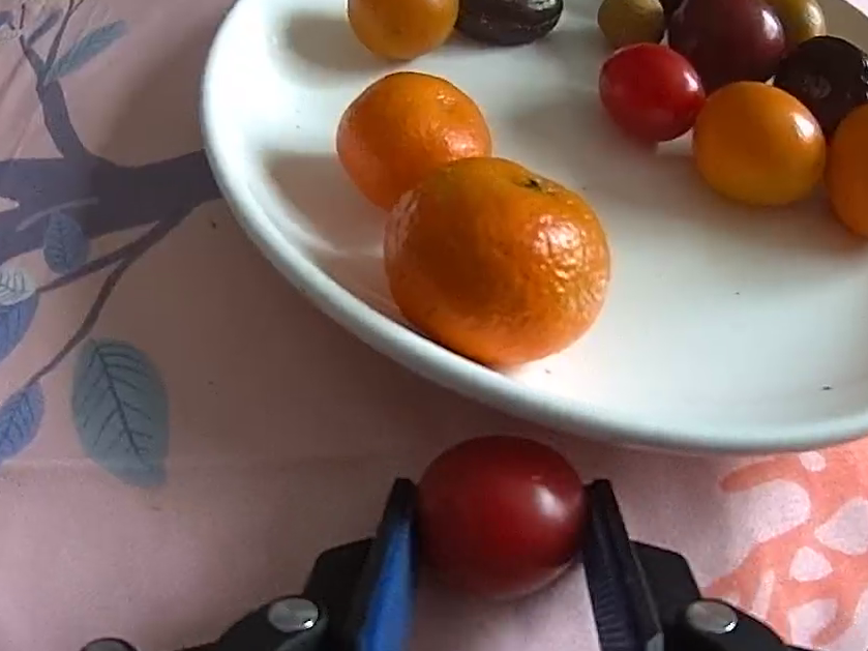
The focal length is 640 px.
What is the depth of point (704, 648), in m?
0.073
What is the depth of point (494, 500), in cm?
10.6
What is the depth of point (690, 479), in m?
0.136
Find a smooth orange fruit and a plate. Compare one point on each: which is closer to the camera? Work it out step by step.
Smooth orange fruit: at (496, 258), depth ≈ 11.1 cm
Plate: at (743, 328), depth ≈ 15.4 cm
Comparison: 11.1 < 15.4
Closer to the camera: smooth orange fruit
